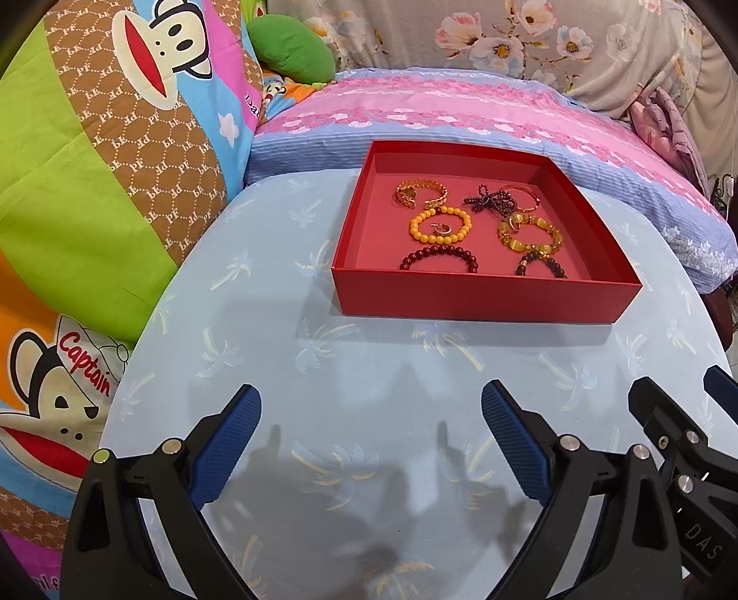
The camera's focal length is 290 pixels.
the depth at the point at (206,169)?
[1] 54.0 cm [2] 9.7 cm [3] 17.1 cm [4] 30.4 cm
[4]
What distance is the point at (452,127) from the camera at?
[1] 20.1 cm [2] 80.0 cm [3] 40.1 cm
[3]
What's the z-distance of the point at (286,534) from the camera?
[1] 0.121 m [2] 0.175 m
[1]
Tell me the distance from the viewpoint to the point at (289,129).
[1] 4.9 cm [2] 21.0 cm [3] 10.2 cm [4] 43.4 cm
[4]
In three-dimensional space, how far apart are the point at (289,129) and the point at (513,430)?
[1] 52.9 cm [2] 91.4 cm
[1]
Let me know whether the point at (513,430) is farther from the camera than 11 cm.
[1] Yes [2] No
[2]
